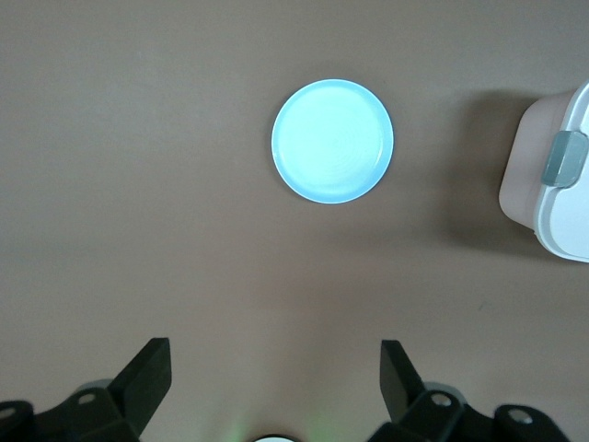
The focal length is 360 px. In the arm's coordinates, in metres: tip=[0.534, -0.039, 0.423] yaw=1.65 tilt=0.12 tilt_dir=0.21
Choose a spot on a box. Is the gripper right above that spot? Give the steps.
Box: at (557, 184)
Going straight down, the gripper lands at: (287, 209)
Offset right in the image ≈ 0.325 m
Offset up in the image ≈ 0.051 m
Image right, in the arm's axes = (cos(yaw), sin(yaw)) = (cos(1.65), sin(1.65)) = (-0.079, 0.997)
Image up, in the arm's axes = (-sin(yaw), cos(yaw)) = (-0.997, -0.079)
Move = offset right · image right + offset up · image up = 0.325 · (-0.079, 0.997) + 0.051 · (-0.997, -0.079) = (-0.077, 0.320) m
Target = tip + move = (0.534, -0.039) + (-0.077, 0.320) = (0.457, 0.281) m
Length of the move = √((-0.077)² + 0.320²) = 0.329 m
Lined up (within 0.02 m)? 0.329 ≥ 0.02, so no
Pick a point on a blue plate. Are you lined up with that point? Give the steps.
Blue plate: at (332, 141)
Going straight down, the gripper lands at: (287, 209)
Offset right in the image ≈ 0.073 m
Offset up in the image ≈ 0.109 m
Image right, in the arm's axes = (cos(yaw), sin(yaw)) = (cos(1.65), sin(1.65)) = (-0.079, 0.997)
Image up, in the arm's axes = (-sin(yaw), cos(yaw)) = (-0.997, -0.079)
Move = offset right · image right + offset up · image up = 0.073 · (-0.079, 0.997) + 0.109 · (-0.997, -0.079) = (-0.114, 0.064) m
Target = tip + move = (0.534, -0.039) + (-0.114, 0.064) = (0.420, 0.025) m
Length of the move = √((-0.114)² + 0.064²) = 0.131 m
Lined up (within 0.02 m)? 0.131 ≥ 0.02, so no
